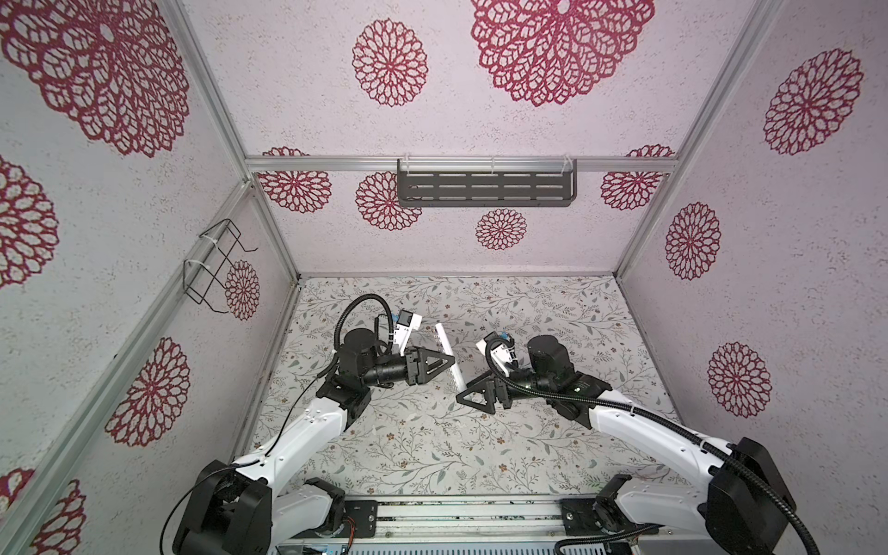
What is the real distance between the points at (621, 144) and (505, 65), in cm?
38.4
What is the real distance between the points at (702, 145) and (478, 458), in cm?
98.1
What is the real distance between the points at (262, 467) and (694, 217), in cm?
112.5
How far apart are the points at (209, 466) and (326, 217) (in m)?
0.828
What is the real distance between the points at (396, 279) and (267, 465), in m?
0.833
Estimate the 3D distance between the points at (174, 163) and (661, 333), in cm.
134.3
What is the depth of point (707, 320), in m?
0.887
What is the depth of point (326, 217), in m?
1.095
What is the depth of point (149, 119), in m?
0.656
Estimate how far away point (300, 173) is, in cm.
98.3
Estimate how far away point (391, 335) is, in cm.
69.7
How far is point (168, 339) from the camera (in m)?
0.709
